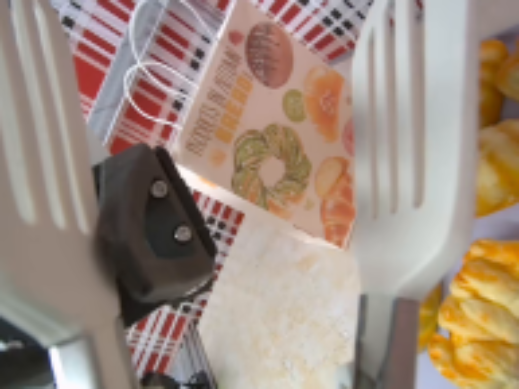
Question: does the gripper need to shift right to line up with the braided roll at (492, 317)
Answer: Yes.

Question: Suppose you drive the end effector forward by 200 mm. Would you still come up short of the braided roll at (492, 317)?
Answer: No.

